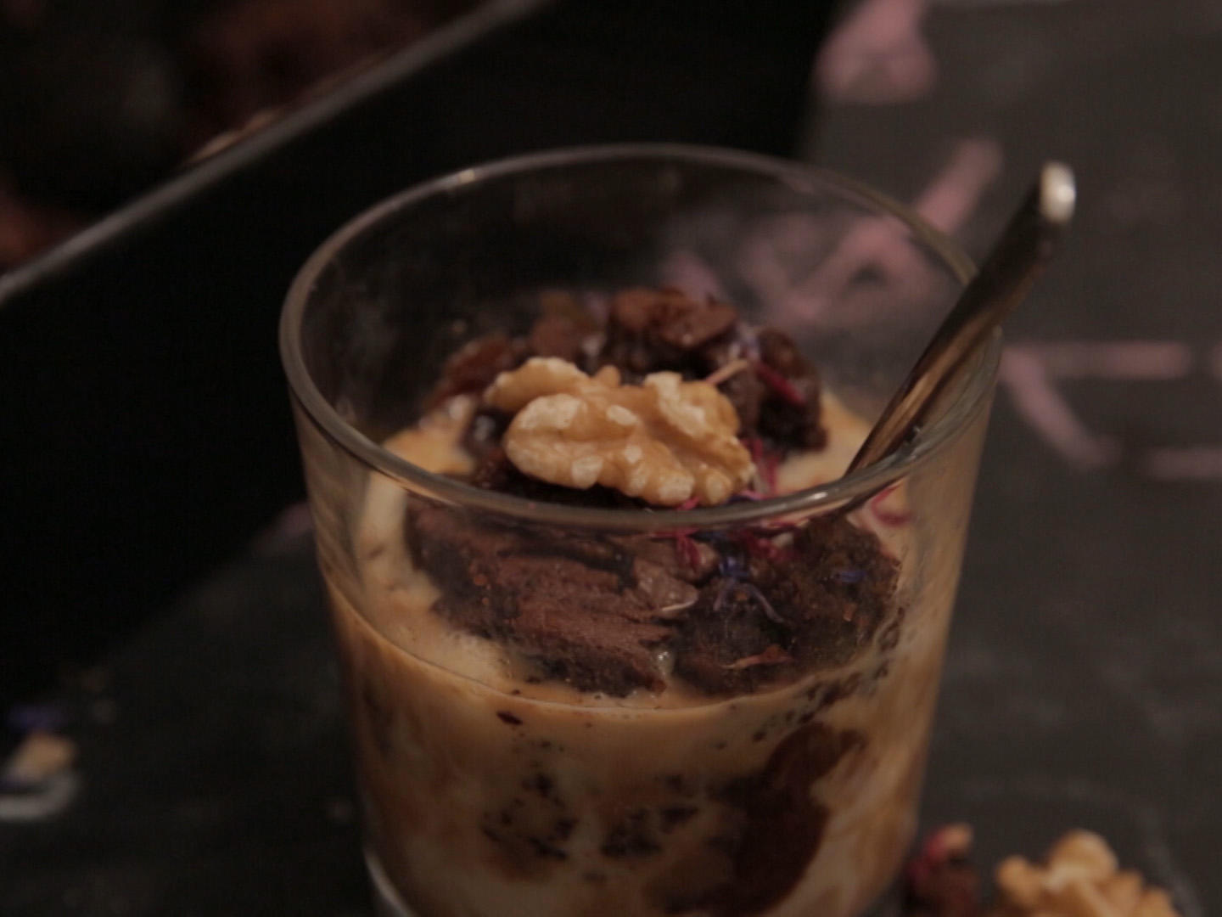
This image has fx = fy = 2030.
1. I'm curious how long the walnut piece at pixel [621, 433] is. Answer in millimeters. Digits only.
32
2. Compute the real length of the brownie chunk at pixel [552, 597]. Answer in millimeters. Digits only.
29
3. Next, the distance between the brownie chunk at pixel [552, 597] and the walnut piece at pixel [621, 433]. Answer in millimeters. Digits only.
28
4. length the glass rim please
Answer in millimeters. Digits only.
77
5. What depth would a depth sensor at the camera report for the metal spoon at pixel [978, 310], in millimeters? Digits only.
211
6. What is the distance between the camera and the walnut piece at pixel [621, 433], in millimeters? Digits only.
236
